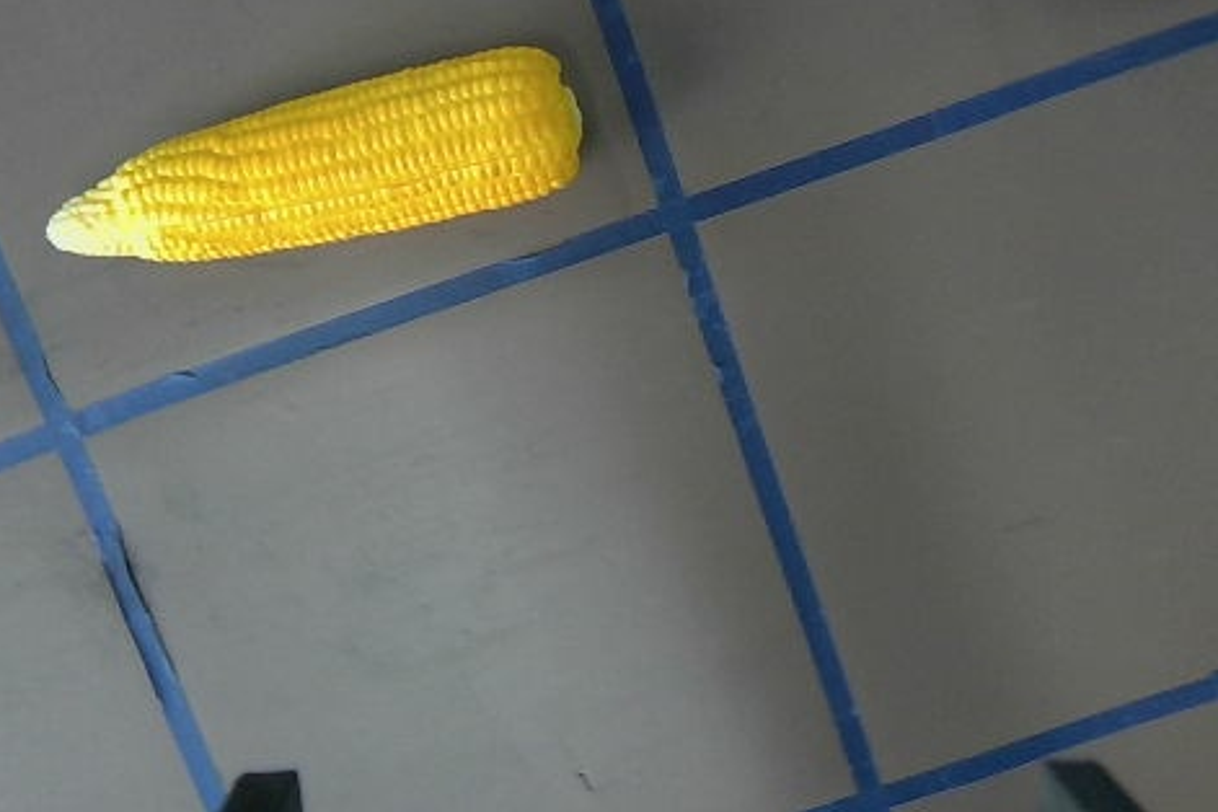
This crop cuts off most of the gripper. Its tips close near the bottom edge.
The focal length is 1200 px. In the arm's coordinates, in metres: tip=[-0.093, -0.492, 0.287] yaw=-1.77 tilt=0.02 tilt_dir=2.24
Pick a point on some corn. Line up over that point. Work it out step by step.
Corn: pixel (474, 133)
Where the gripper would land: (607, 429)
Error right in the image ≈ -0.043 m
Error up in the image ≈ 0.106 m
Image right, in the arm's axes = (cos(yaw), sin(yaw)) = (cos(-1.77), sin(-1.77)) = (-0.198, -0.980)
Image up, in the arm's axes = (-sin(yaw), cos(yaw)) = (0.980, -0.198)
Move = error right × image right + error up × image up = -0.043 × (-0.198, -0.980) + 0.106 × (0.980, -0.198) = (0.112, 0.021) m
Goal = tip + move = (-0.093, -0.492) + (0.112, 0.021) = (0.019, -0.471) m
Length of the move = √(0.112² + 0.021²) = 0.114 m
Lined up before the move (within 0.02 m)? 0.114 ≥ 0.02, so no
